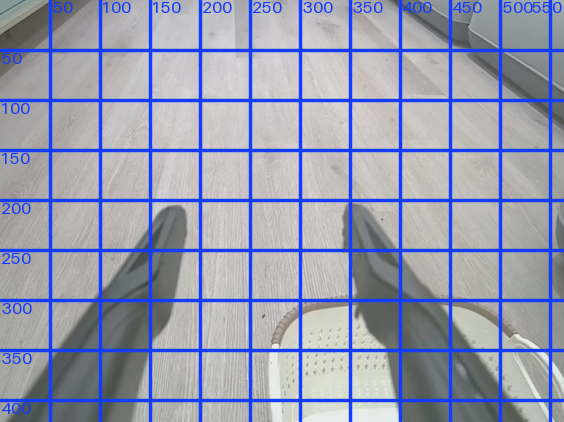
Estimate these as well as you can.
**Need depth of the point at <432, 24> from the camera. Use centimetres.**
around 198.1 centimeters

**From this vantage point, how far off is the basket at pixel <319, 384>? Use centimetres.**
around 57.4 centimeters

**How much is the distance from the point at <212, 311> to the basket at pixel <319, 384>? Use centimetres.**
around 21.0 centimeters

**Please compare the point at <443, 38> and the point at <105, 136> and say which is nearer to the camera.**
the point at <105, 136>

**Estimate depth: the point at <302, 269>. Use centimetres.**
around 75.4 centimeters

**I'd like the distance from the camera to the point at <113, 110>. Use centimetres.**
around 116.1 centimeters

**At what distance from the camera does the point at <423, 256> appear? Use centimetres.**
around 80.1 centimeters

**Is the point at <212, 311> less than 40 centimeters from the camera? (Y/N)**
N

